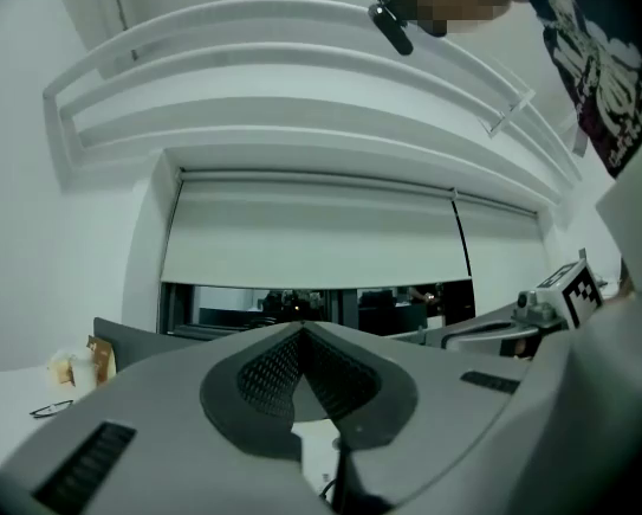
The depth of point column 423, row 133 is 82cm.
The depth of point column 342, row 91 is 65cm.
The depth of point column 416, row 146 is 89cm.
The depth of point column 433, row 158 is 84cm.
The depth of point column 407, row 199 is 99cm.
